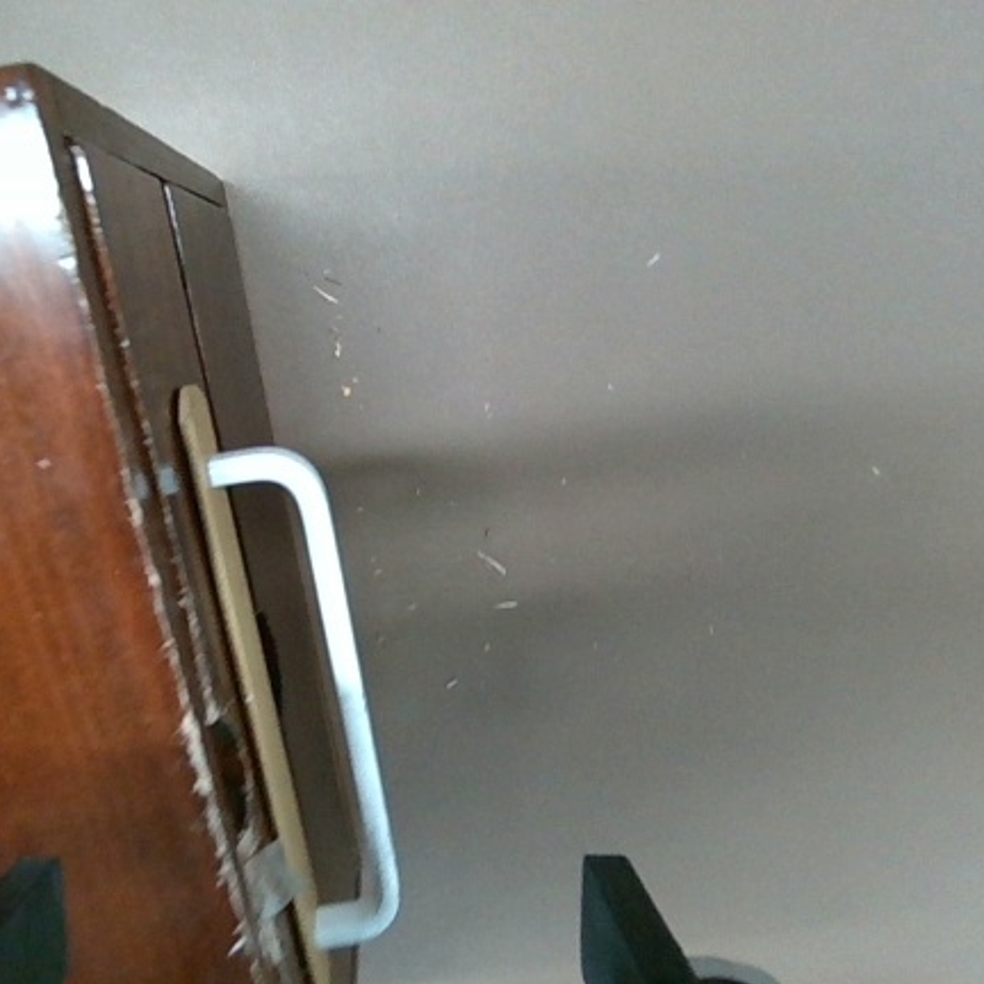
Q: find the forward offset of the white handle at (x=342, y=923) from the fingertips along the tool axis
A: Counting only the direction the gripper points, the white handle at (x=342, y=923) is ahead of the jaw tips by 11.5 cm.
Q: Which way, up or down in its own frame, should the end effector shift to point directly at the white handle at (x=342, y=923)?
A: In the tool frame, the vertical direction toward the white handle at (x=342, y=923) is down.
